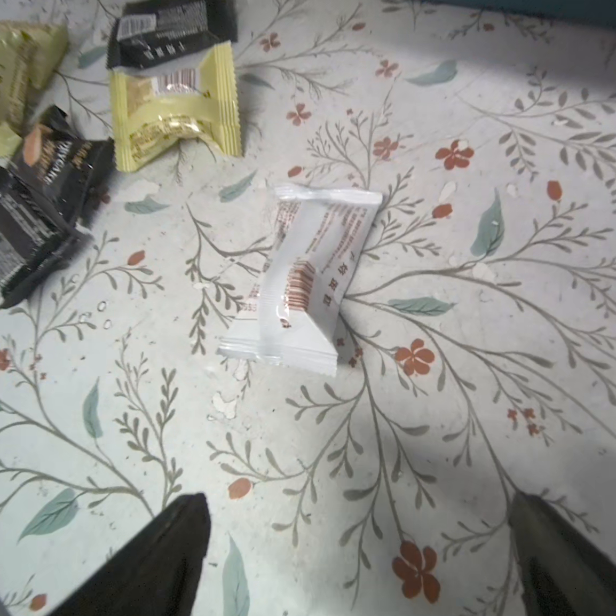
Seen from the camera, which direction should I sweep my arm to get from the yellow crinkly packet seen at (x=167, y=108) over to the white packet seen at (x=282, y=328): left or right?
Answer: right
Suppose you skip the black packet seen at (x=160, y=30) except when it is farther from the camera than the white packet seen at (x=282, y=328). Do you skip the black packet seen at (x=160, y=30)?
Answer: no
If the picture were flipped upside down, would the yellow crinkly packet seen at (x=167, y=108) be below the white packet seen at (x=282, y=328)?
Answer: yes
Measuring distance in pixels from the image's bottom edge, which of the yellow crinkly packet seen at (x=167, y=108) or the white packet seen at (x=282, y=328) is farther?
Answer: the yellow crinkly packet
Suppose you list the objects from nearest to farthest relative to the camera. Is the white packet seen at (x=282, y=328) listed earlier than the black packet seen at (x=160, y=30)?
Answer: yes
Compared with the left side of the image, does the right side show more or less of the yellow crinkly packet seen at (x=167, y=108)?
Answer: less
